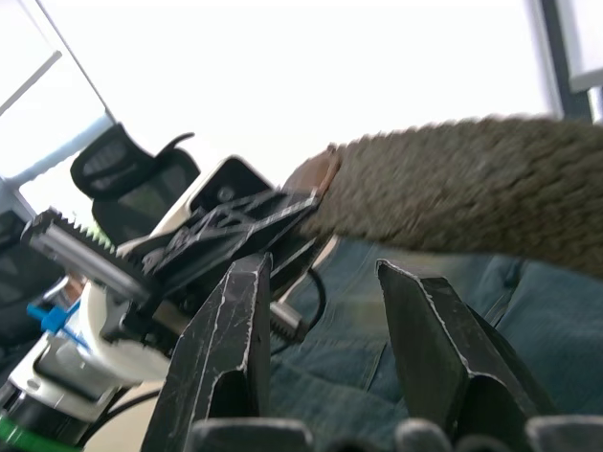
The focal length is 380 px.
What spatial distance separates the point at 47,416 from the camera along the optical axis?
20.5cm

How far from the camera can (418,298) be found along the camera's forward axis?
0.08 metres

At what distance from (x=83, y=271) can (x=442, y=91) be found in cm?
82.2

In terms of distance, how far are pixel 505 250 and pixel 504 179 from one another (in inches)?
0.60

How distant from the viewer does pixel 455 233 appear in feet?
0.26

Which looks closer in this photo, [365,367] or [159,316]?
[159,316]

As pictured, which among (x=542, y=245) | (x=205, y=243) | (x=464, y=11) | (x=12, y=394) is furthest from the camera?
(x=464, y=11)

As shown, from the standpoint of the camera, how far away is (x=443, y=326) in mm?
68

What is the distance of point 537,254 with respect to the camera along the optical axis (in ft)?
0.25

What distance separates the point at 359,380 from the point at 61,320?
238mm

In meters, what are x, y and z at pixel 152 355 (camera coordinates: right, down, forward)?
(-0.057, 0.050, 0.144)

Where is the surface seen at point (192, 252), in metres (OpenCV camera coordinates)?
(-0.036, 0.009, 0.125)

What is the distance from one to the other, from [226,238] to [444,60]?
79.9 centimetres

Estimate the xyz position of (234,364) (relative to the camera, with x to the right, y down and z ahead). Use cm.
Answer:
(-1.1, 2.2, 5.9)

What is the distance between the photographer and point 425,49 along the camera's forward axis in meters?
0.78

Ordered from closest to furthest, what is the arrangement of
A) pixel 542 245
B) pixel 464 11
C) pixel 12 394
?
pixel 542 245, pixel 12 394, pixel 464 11

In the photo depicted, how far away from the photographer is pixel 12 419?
0.20 meters

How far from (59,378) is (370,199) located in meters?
0.22

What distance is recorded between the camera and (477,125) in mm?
83

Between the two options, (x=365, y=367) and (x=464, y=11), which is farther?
(x=464, y=11)

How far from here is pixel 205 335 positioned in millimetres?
66

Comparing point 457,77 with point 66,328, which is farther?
point 457,77
